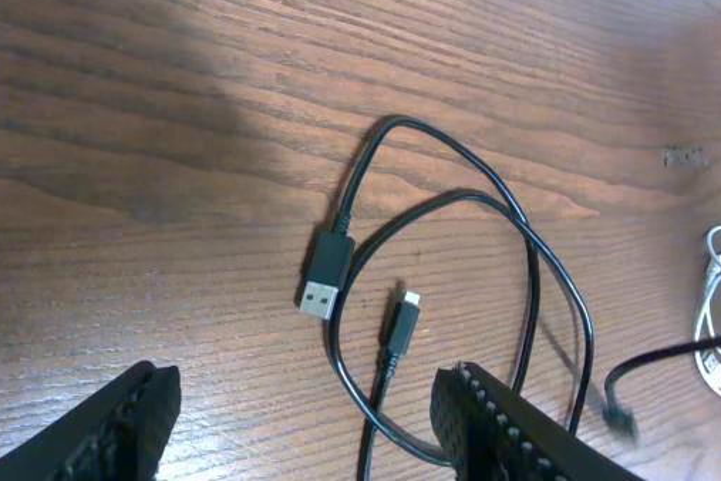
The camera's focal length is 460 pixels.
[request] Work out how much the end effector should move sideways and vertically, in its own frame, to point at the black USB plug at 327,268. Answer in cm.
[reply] 0.8 cm to the right / 2.2 cm down
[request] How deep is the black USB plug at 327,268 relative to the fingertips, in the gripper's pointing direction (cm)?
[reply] 8.5 cm
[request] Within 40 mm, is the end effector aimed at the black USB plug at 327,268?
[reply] yes
